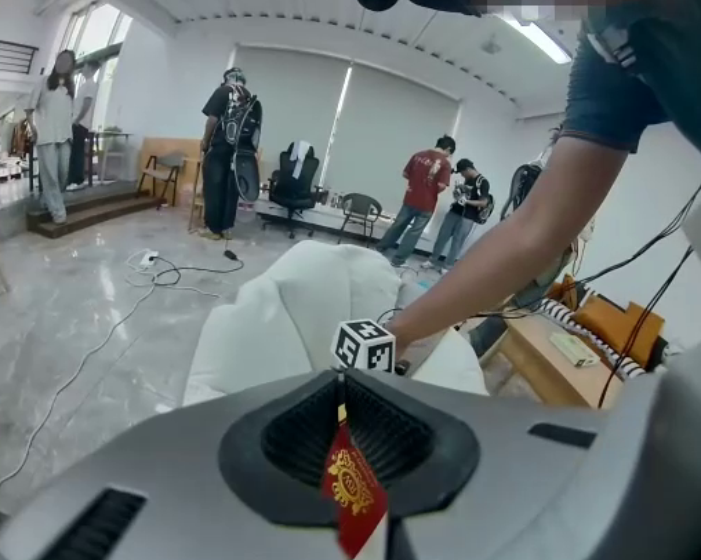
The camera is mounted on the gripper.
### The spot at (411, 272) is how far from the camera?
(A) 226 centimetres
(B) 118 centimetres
A

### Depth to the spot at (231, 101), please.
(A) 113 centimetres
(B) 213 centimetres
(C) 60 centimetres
A

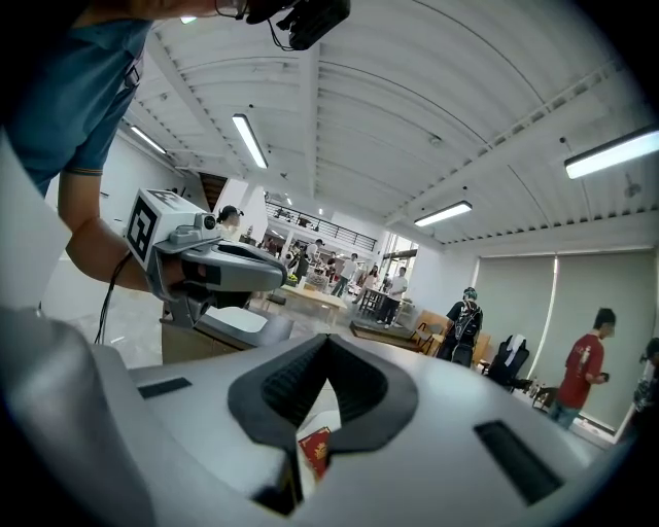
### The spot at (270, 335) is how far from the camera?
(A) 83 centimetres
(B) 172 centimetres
A

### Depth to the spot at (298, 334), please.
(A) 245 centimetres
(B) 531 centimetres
A

